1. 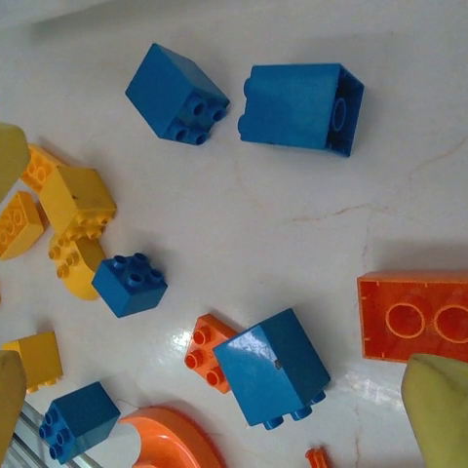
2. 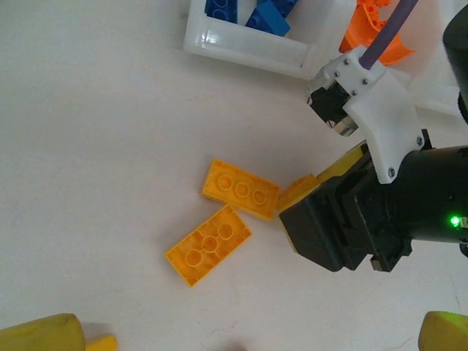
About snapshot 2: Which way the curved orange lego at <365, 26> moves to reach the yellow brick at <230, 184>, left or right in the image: left.
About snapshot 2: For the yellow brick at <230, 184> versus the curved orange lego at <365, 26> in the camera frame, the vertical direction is down.
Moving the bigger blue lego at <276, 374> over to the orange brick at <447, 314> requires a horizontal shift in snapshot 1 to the right.
